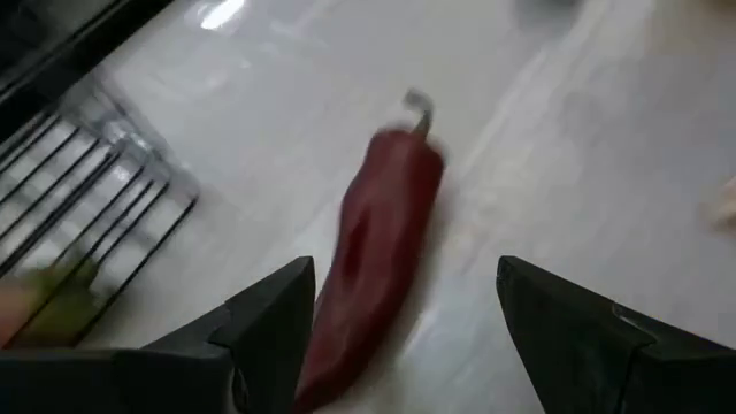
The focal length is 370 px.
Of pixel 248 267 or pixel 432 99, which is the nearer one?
pixel 248 267

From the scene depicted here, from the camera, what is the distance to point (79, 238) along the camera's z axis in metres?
0.22

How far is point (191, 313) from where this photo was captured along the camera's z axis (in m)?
0.19

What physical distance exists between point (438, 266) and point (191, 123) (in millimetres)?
189

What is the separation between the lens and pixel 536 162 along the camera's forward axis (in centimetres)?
19.1

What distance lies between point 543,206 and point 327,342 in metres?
0.12

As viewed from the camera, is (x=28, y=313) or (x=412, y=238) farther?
(x=28, y=313)

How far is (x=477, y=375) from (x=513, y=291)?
75 millimetres

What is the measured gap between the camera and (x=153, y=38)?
29.9 cm

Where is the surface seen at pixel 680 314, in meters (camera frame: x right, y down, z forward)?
(0.126, 0.042, 0.150)

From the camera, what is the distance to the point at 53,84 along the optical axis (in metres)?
0.28

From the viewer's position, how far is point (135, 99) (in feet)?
0.89

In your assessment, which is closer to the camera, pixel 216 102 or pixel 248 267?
pixel 248 267

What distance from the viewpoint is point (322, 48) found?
25.8 cm

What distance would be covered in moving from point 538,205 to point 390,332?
0.308ft

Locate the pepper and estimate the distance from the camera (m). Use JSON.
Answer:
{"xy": [380, 246], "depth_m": 0.149}

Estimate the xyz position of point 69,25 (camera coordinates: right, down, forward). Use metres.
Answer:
(-0.245, -0.150, 0.299)

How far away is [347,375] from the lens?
141 millimetres
